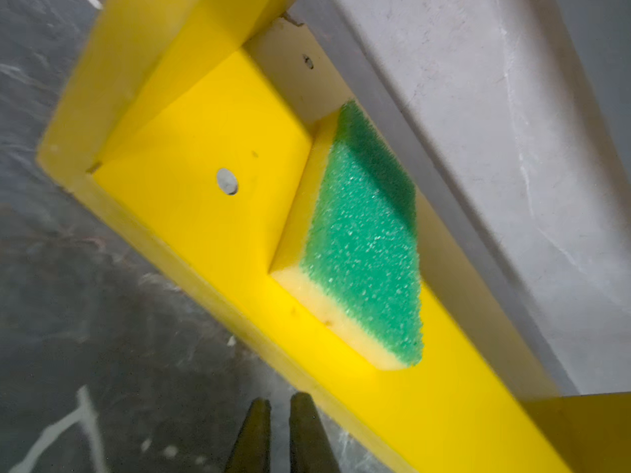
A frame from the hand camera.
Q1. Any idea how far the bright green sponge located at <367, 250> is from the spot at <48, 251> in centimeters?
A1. approximately 10.8 cm

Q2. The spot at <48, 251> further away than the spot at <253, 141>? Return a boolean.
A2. false

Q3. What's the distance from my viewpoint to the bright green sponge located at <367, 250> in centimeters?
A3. approximately 14.1 cm

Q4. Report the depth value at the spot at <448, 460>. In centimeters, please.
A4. approximately 17.4 cm

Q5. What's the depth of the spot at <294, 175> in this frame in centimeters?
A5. approximately 15.5 cm

